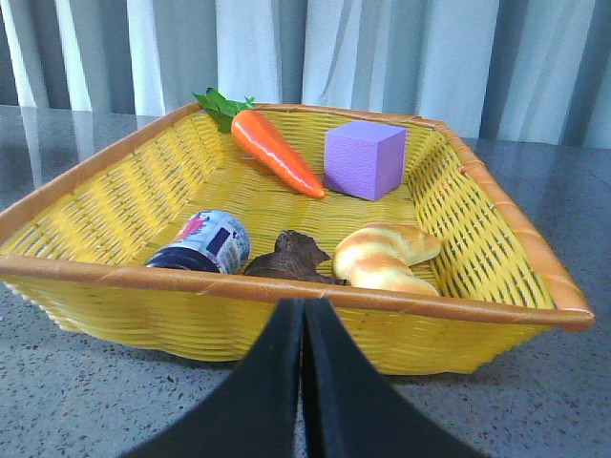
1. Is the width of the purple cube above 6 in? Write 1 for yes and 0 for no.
0
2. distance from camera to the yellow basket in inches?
Approximately 11.2 in.
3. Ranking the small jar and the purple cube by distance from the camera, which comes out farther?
I'd go with the purple cube.
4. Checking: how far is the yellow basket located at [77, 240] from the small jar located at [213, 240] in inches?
About 3.2 in.
